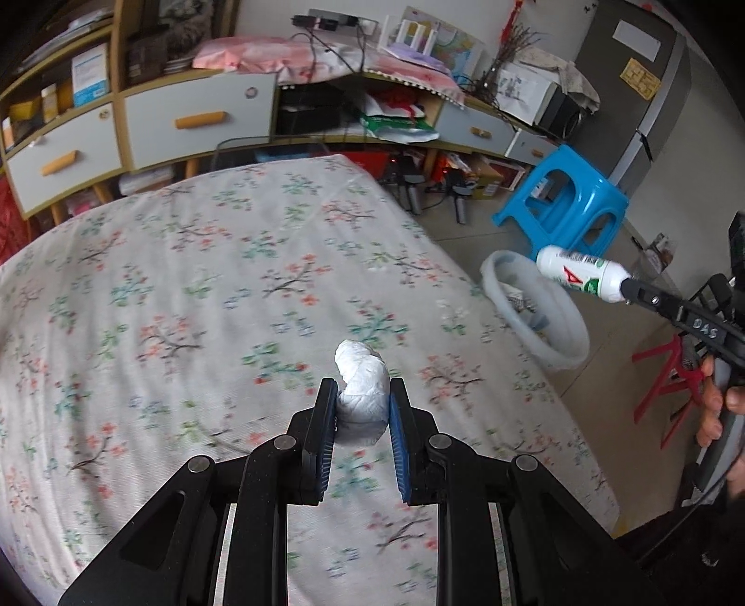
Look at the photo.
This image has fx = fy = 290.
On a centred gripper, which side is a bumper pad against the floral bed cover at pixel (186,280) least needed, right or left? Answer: right
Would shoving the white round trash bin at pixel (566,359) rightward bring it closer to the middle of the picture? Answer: no
